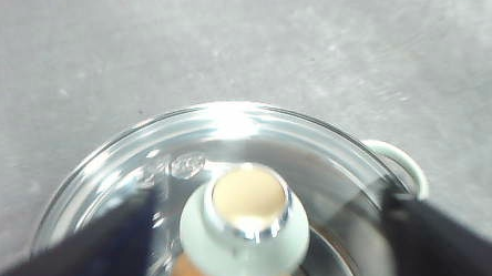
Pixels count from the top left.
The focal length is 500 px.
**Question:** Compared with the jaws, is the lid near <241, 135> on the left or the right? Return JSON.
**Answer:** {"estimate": "left"}

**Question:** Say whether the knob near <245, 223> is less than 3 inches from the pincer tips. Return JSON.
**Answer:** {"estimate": false}

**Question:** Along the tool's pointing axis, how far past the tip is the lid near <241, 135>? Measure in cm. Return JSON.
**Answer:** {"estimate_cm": 22.2}

